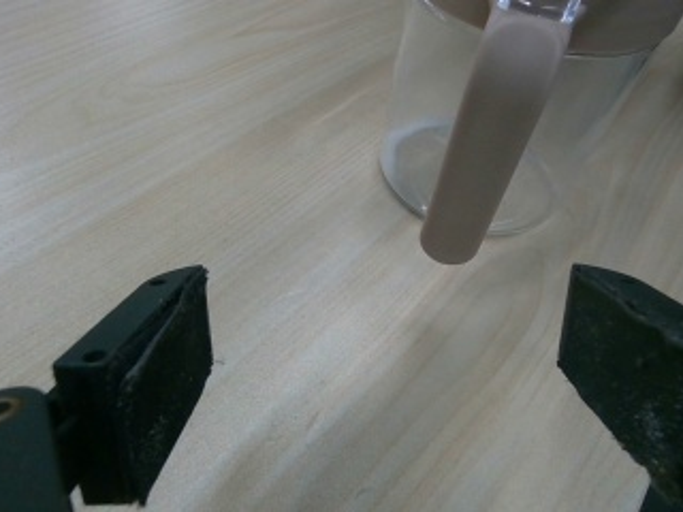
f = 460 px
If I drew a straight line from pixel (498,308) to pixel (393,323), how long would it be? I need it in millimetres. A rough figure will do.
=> 38
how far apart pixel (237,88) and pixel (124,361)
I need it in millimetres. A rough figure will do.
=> 190
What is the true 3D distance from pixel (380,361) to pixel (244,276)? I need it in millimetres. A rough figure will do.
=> 54
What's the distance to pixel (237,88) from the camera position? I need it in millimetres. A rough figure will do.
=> 226
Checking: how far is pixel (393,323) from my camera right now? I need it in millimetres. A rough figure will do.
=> 153
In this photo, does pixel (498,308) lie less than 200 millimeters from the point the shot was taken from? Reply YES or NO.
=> YES
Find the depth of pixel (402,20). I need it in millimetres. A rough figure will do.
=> 292
